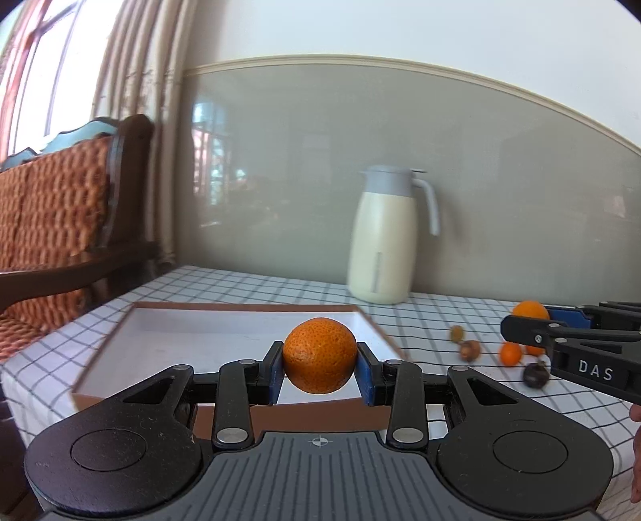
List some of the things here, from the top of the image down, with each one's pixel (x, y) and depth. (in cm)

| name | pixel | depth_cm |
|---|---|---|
| beige curtain | [141, 71] | 59.8 |
| white thermos jug | [382, 261] | 57.8 |
| brown round fruit | [457, 332] | 44.8 |
| white rectangular box | [152, 338] | 37.2 |
| brown round fruit | [470, 350] | 38.8 |

